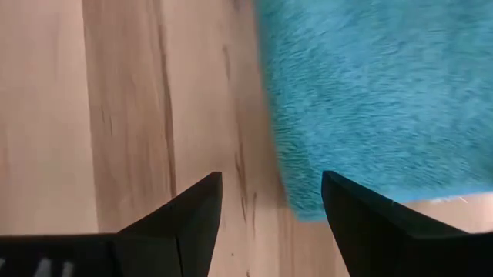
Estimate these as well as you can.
- Homework: in the wrist camera image, how far above or below the gripper axis is the teal towel near (370, 91)? Measure in millimetres. No need to be exact. Write numbers in words.
- up by thirty-three millimetres
- By how much should the gripper move forward to bring its tips level with the teal towel near (370, 91)? Measure in millimetres. No need to be exact. Write numbers in words.
- thirty-eight millimetres
- Estimate how far the teal towel near (370, 91) sits to the left or right of the gripper tips. Measure in millimetres. No need to be exact. Write numbers in words.
- right by fifty-three millimetres
